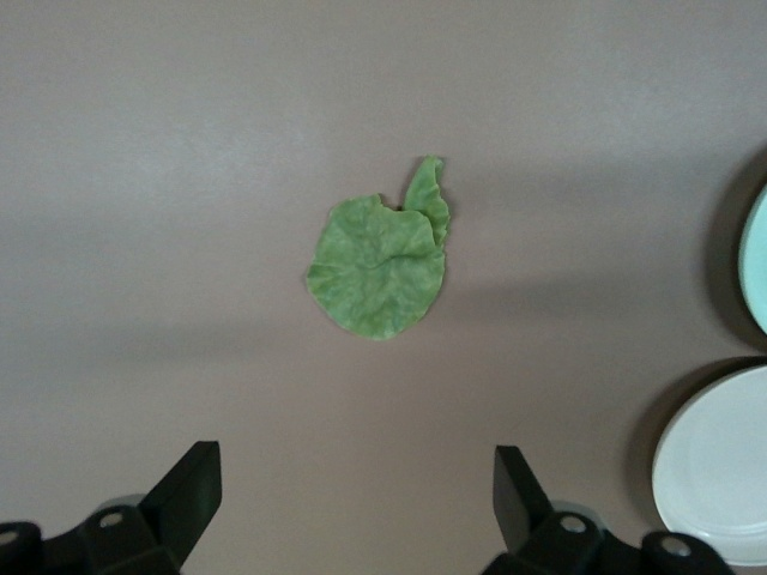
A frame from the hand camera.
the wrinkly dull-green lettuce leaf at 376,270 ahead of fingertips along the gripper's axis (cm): 21.2
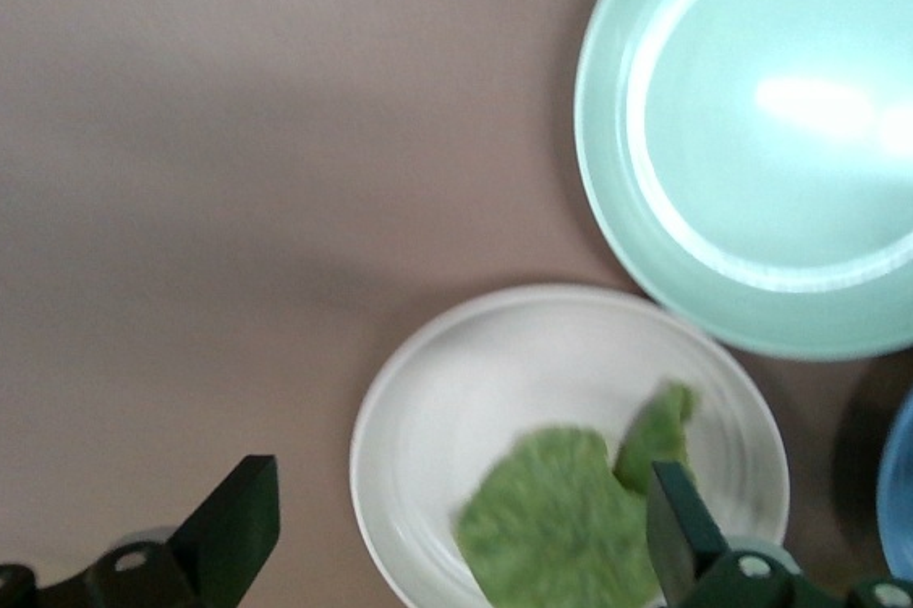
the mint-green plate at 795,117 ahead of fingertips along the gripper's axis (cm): 10.2
